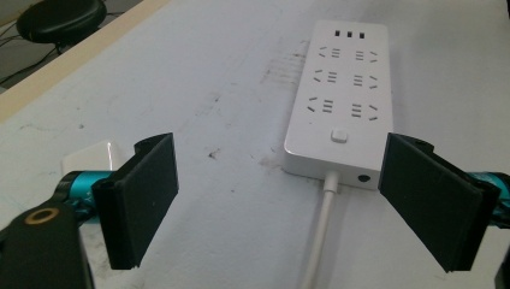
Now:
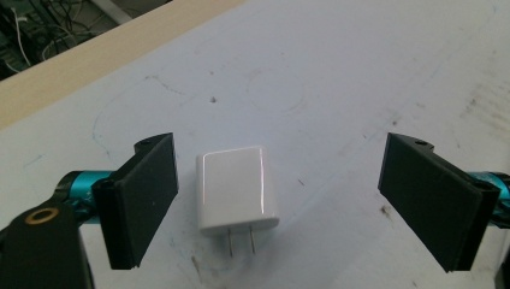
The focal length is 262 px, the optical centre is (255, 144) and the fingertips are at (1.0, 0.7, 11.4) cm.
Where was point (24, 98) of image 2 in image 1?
out of view
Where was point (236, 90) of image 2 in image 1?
[99, 115]
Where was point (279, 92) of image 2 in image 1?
[133, 105]
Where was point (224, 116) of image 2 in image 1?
[91, 134]
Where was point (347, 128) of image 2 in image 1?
[183, 113]
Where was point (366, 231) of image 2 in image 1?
[199, 172]
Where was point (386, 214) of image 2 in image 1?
[213, 157]
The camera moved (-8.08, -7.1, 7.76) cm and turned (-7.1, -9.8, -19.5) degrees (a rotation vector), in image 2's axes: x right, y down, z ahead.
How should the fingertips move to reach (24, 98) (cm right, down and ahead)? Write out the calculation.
In image 1: out of view, so can't triangulate
Depth ≈ 22.6 cm
Right of the camera ≈ -20.1 cm
Down from the camera ≈ -4.1 cm
Offset = (right, down, depth) - fingertips = (-20.1, -4.1, 22.6) - (1.0, 0.7, 11.4) = (-21.1, -4.8, 11.2) cm
Between the fingers? no
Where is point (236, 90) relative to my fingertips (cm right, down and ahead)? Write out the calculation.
In image 1: (99, 115)
Lens distortion: small
Without the rotation = (99, 115) rotated by (7.1, 9.8, 19.5) degrees = (173, 44)
Shift in x = 173 - 236 = -63 px
Pixels from centre = 173 - 255 = -82 px
Depth = (focal length · move right - pixels from centre · move ahead) / shift = (262 · (-8.08) - (-82) · 7.76) / (-63) = (-2116.96 - (-636.32)) / (-63) = -1480.64 / (-63) = 23.5 cm
Right of the camera = (x - centre x) · depth / focal length = (236 - 255) · 23.5 / 262 = -1.7 cm
Down from the camera = (y - centre y) · depth / focal length = (90 - 144) · 23.5 / 262 = -4.8 cm
Offset = (right, down, depth) - fingertips = (-1.7, -4.8, 23.5) - (1.0, 0.7, 11.4) = (-2.7, -5.5, 12.1) cm
Between the fingers? no
